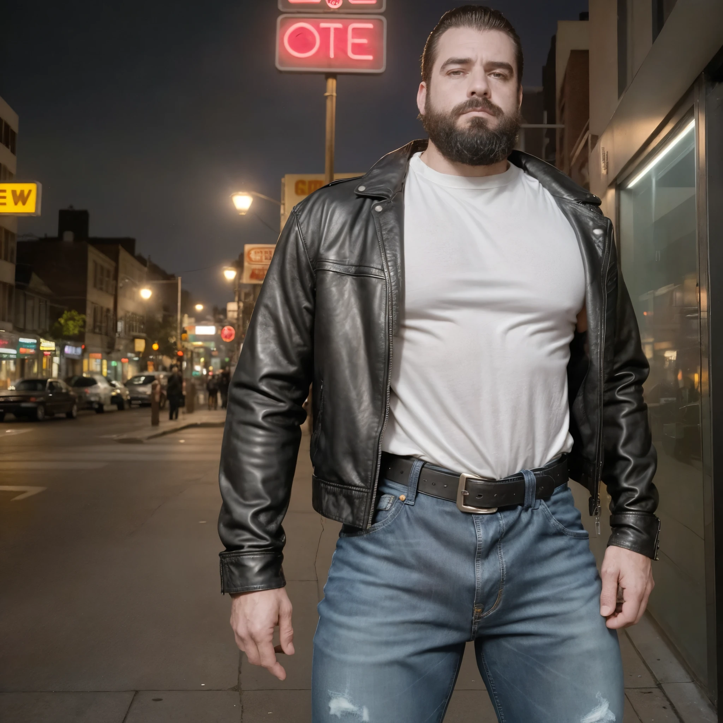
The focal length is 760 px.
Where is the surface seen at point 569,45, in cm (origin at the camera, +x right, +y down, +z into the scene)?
(642, -976, 2355)

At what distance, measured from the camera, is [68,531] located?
707 centimetres

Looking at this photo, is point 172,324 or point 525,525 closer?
point 525,525

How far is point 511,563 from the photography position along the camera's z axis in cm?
164

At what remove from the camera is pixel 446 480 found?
166 cm

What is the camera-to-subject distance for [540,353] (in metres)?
1.76

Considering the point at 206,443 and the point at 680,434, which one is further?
the point at 206,443

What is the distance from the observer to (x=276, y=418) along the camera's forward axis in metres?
1.71

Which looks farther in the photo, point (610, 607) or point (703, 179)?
point (703, 179)

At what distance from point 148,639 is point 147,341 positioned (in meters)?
64.4

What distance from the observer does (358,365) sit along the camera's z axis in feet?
5.66

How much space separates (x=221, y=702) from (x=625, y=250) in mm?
3970

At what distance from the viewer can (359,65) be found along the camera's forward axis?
39.8 ft

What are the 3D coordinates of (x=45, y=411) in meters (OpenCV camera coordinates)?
(-10.49, 1.66, 25.33)

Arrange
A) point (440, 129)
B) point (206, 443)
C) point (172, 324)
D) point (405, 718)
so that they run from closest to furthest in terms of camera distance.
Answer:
point (405, 718), point (440, 129), point (206, 443), point (172, 324)

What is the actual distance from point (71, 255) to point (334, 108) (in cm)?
5273

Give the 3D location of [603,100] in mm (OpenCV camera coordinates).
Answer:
(1872, -2019, 5887)

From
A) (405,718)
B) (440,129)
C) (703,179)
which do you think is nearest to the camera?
(405,718)

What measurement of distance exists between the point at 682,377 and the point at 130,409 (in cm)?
3306

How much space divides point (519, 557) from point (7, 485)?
9.71 meters

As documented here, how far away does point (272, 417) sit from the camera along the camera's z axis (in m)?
1.71

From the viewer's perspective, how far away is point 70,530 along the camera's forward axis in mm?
7137

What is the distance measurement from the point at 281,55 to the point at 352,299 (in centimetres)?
1143
